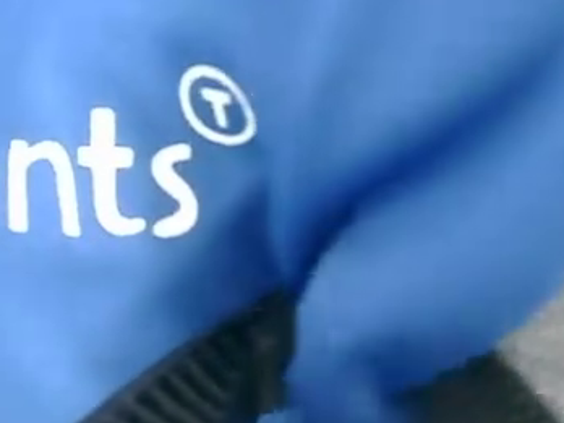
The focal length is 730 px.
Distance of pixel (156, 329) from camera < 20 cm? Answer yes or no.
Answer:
Yes.
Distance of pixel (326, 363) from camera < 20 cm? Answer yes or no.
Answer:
Yes.
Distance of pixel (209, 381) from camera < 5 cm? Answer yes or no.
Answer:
No.
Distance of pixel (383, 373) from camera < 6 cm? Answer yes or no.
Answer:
No.
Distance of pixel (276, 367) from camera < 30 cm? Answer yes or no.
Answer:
Yes.
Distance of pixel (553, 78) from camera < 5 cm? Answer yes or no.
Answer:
No.
